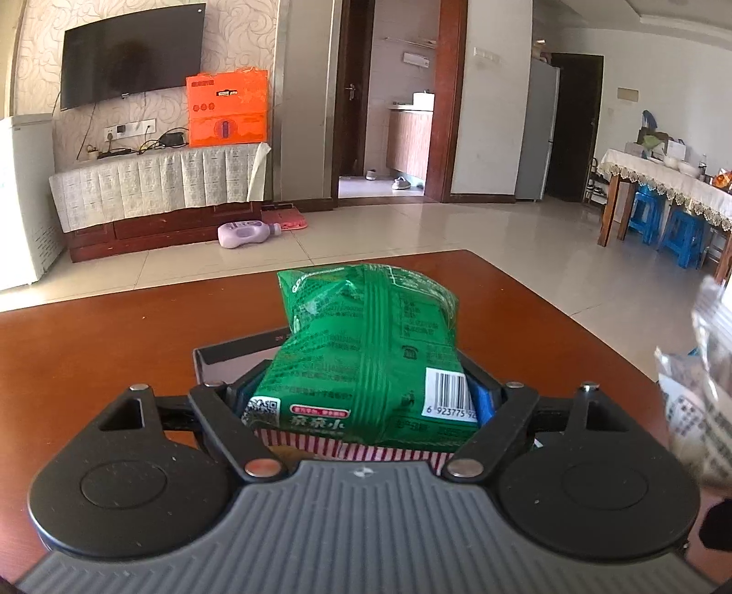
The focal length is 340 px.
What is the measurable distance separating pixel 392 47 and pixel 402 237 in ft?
8.71

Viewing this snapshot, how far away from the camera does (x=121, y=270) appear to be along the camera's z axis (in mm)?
1354

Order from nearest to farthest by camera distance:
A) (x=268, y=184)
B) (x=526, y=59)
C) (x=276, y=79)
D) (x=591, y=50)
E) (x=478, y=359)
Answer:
(x=478, y=359) < (x=276, y=79) < (x=268, y=184) < (x=526, y=59) < (x=591, y=50)

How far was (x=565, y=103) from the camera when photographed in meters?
3.65

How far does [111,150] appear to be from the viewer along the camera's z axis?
5.032ft

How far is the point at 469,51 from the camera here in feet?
7.18

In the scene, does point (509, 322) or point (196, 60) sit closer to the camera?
point (509, 322)

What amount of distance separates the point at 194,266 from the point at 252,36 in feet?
4.82

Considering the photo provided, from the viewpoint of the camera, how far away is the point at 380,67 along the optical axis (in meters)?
3.19

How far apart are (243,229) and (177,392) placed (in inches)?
60.75

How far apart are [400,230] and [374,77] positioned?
2.26 m

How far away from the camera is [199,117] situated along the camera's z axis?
139.8 centimetres

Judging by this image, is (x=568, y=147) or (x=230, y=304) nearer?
(x=230, y=304)

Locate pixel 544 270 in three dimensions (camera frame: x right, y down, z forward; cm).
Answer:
(97.8, -8.0, 169.1)

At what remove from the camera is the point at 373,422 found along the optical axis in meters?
0.09

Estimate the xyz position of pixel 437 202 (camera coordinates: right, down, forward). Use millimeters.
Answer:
(600, -694, 2775)

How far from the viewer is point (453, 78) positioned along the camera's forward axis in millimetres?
2280

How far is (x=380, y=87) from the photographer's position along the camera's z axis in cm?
331.6

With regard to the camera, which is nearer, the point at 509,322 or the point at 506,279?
the point at 509,322

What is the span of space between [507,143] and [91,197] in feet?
10.66

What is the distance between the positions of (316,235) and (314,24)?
54.95 inches

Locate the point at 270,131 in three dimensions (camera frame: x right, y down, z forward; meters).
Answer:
(-0.601, -0.960, 1.923)

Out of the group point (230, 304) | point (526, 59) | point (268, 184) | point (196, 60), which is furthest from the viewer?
point (526, 59)
